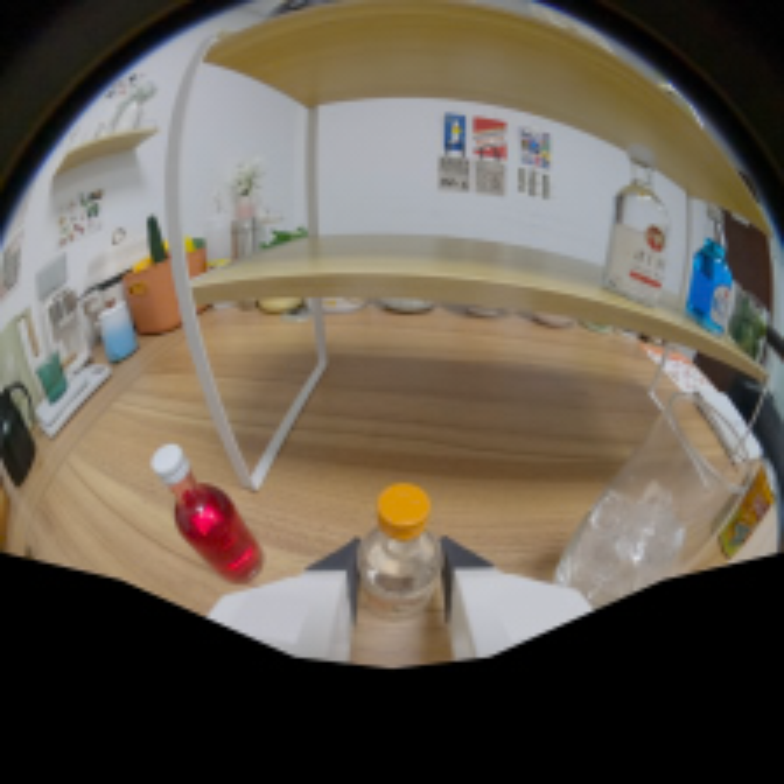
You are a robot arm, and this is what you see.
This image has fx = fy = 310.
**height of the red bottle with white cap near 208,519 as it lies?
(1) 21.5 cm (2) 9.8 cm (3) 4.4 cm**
2

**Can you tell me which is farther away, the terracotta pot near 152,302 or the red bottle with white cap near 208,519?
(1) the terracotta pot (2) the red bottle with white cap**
1

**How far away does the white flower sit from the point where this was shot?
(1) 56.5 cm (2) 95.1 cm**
2

